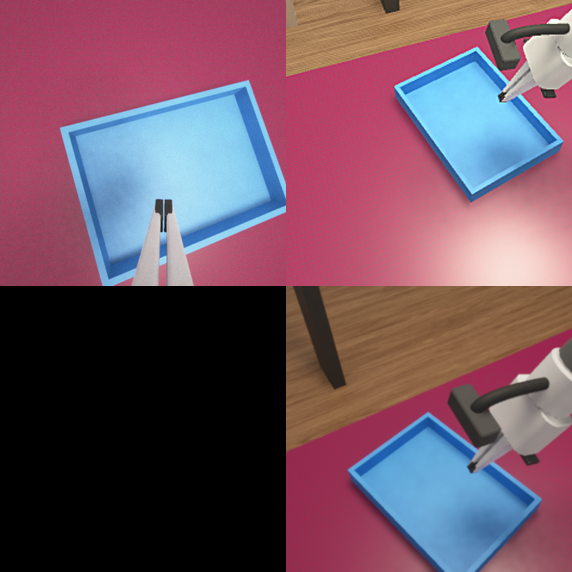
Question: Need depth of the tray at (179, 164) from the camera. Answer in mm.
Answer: 270

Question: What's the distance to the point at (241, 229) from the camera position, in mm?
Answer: 234

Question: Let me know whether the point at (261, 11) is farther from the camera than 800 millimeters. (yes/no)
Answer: No

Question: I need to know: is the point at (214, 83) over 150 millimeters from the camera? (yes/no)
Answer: Yes

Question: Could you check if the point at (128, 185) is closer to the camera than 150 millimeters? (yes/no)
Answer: No

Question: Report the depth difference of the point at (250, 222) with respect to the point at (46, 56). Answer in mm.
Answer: -43

